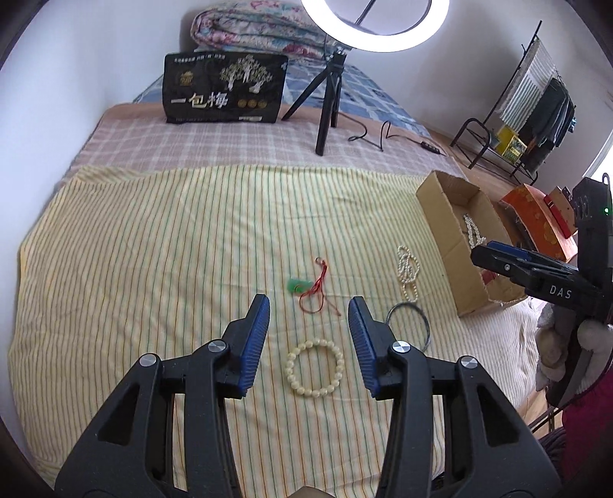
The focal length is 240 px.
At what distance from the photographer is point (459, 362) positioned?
6.1 centimetres

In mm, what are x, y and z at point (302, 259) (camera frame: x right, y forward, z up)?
(-6, 270, -20)

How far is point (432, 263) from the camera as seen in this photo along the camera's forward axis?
1.053ft

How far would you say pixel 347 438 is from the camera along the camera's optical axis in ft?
0.54

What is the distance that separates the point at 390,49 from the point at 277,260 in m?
0.40

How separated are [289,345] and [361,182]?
11.22 inches

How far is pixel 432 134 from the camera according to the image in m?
1.71

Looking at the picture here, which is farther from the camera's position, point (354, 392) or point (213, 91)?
point (213, 91)

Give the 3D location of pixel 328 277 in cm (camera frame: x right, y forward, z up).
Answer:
(2.4, 26.5, -4.0)

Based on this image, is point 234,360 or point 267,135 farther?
point 267,135

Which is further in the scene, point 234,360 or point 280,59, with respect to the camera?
point 280,59

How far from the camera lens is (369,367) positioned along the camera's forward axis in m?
0.07

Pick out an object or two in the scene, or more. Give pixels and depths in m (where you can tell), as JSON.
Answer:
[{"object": "bead bracelet", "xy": [315, 367]}, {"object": "black bag", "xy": [225, 88], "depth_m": 0.351}, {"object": "striped sheet", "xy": [153, 268], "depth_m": 0.210}]

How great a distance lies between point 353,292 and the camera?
0.26m

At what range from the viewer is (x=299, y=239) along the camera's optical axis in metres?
0.28

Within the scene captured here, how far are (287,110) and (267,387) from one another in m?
0.54

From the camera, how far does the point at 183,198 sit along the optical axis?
0.889ft

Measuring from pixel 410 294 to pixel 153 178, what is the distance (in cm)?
38.4
